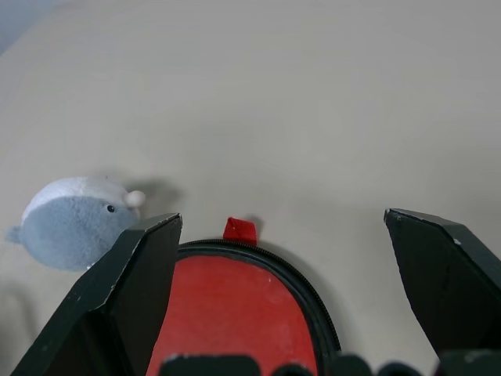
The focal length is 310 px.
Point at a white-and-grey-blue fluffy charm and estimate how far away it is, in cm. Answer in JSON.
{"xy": [73, 221], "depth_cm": 20.5}
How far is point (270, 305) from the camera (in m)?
0.194
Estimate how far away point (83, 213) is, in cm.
20.7
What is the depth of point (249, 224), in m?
0.227
